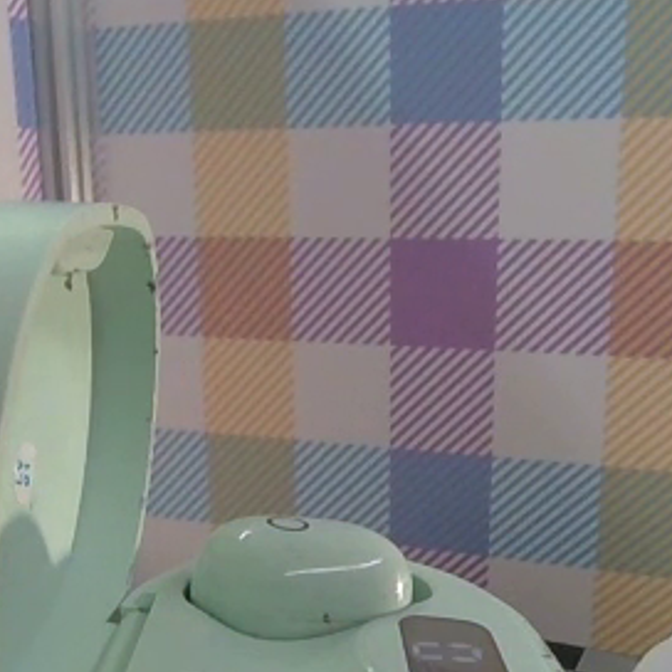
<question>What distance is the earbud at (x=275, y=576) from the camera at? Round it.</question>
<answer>The camera is 9 centimetres from the earbud at (x=275, y=576).</answer>
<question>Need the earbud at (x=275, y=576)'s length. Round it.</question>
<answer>It's 2 centimetres long.</answer>
